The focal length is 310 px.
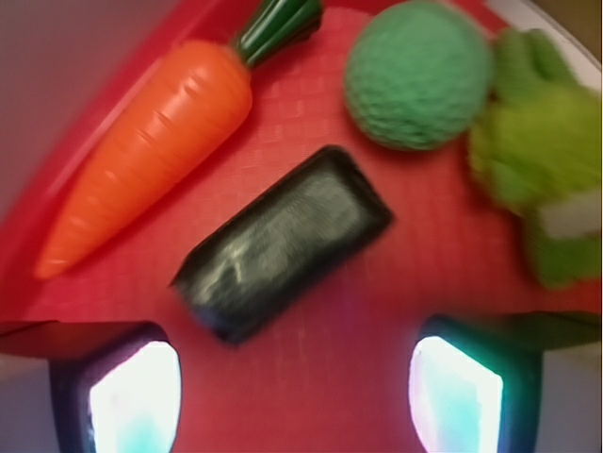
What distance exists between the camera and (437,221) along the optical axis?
10.6 centimetres

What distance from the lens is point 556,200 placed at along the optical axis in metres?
0.081

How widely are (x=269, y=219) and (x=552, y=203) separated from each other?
80mm

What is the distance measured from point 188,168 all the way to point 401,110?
6.4 centimetres

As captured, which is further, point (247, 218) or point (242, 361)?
point (242, 361)

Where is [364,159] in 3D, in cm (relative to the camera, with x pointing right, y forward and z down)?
(2.7, 10.8, -2.5)

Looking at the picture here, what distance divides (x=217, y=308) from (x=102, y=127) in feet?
0.243

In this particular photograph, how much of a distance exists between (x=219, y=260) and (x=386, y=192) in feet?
0.219

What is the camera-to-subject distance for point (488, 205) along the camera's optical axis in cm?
10.6

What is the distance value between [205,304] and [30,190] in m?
0.081

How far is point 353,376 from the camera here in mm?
103

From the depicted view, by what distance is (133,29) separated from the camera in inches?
3.74

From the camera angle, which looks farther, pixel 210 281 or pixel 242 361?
pixel 242 361

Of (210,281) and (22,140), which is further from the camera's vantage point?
(22,140)

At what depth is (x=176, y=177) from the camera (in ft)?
0.316

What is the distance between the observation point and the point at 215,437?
10.4cm

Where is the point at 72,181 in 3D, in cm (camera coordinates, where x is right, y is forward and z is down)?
(-7.0, 9.8, -1.6)

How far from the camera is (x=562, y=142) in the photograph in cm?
7.5

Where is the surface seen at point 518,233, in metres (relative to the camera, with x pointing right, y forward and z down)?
(0.081, 0.104, 0.001)

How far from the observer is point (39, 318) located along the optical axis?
11.0 centimetres

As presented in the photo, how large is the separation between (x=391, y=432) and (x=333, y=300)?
1.93 inches

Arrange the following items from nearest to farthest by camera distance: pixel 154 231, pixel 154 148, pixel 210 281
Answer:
pixel 210 281 → pixel 154 148 → pixel 154 231

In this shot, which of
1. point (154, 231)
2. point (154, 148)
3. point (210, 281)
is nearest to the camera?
point (210, 281)
